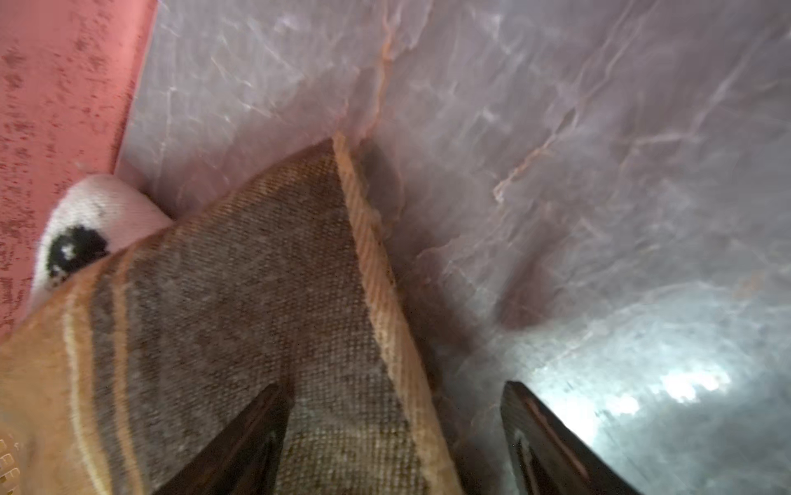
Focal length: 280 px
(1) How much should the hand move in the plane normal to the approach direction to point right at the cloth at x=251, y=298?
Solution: Left: 5.3 cm, then up: 2.5 cm.
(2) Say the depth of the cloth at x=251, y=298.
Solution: 10.3 cm.
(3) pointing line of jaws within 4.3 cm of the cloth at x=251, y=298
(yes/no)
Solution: No.
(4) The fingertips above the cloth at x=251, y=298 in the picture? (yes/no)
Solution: No.
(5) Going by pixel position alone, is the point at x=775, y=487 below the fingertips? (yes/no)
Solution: Yes.
